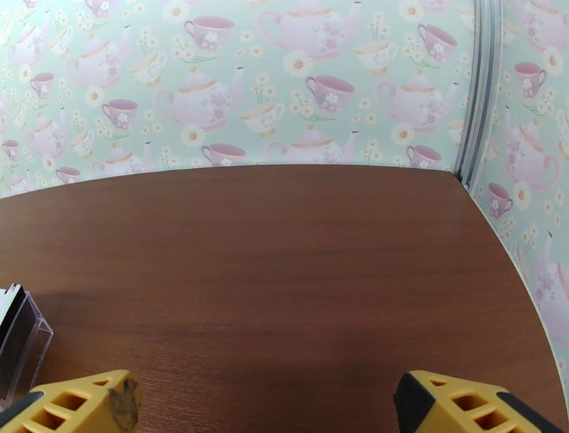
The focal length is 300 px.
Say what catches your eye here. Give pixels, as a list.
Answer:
- clear rack (20, 333)

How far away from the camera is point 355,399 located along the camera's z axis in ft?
0.573

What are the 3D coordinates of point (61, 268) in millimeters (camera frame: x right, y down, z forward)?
(-246, 37, 267)

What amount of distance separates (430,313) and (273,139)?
32.0 cm

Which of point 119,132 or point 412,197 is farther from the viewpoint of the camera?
point 119,132

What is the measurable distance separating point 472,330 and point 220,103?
1.340ft

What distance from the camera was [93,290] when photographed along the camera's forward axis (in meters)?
0.246

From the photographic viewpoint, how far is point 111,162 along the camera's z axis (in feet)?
1.447

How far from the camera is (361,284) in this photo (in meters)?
0.249

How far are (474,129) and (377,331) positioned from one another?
370 mm

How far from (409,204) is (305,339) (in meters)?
0.217

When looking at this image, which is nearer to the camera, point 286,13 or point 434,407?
point 434,407

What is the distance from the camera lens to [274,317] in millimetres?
228

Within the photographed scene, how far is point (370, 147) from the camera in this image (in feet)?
1.410

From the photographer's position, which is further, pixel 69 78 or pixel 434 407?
pixel 69 78

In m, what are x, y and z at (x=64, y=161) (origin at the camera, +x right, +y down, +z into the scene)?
(-0.400, -0.138, 0.431)

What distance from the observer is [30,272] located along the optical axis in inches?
10.30

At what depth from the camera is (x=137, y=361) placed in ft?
0.640
